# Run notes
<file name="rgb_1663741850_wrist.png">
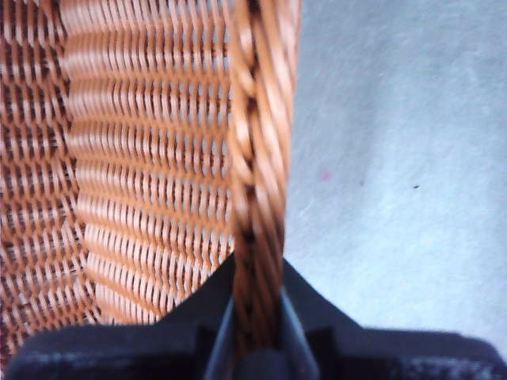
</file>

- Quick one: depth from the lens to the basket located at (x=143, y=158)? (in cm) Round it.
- I'd estimate 20 centimetres.
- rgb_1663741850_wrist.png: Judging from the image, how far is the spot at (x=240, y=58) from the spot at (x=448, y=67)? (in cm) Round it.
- 36 centimetres or so.
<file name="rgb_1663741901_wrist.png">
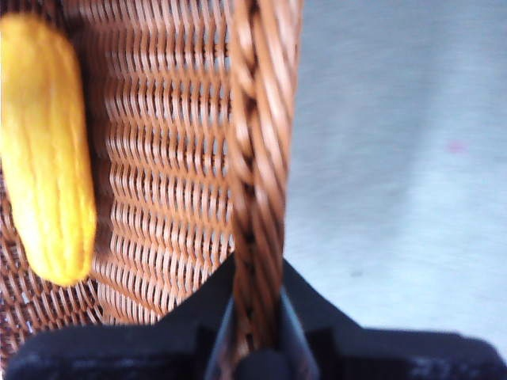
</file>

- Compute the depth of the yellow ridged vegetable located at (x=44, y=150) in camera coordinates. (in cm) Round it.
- Looks like 18 centimetres.
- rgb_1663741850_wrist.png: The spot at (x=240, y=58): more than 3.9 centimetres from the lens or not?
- yep
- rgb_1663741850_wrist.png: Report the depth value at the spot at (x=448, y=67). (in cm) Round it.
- Approximately 37 centimetres.
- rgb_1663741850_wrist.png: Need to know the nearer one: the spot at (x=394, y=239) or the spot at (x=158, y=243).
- Going with the spot at (x=158, y=243).
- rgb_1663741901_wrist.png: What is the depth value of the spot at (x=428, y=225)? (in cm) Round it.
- The camera is 31 centimetres from the spot at (x=428, y=225).
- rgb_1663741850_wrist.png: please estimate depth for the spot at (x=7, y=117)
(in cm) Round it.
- I'd say 22 centimetres.
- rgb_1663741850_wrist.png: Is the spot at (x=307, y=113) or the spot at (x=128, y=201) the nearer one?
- Going with the spot at (x=128, y=201).
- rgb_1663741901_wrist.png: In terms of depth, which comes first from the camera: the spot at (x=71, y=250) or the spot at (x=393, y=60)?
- The spot at (x=71, y=250).
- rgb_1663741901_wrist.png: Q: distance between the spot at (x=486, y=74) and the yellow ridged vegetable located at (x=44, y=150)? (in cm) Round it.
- About 32 centimetres, straight-line.
